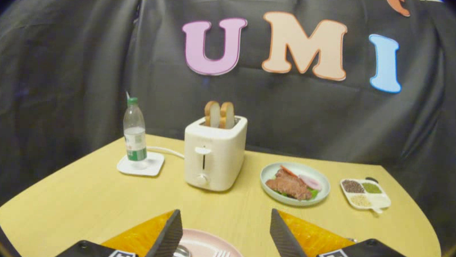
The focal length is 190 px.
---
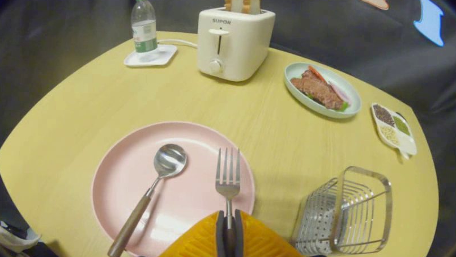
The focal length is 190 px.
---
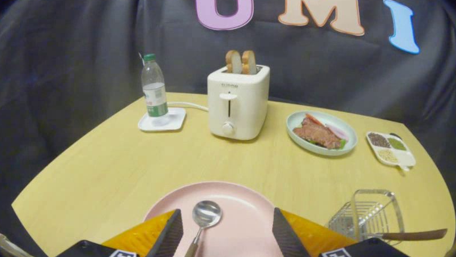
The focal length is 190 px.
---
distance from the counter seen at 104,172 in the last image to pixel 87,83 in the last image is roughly sixty-nine centimetres
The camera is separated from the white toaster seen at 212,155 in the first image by forty-one centimetres.
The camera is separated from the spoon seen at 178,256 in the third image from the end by twenty-three centimetres.
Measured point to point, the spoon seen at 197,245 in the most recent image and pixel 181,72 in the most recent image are eighty centimetres apart.
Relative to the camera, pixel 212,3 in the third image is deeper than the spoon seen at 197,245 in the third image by forty-one centimetres.
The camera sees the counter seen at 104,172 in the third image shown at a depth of thirty-four centimetres.
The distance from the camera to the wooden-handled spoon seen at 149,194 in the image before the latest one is nineteen centimetres.
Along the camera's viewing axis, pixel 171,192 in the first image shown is forty-two centimetres out.
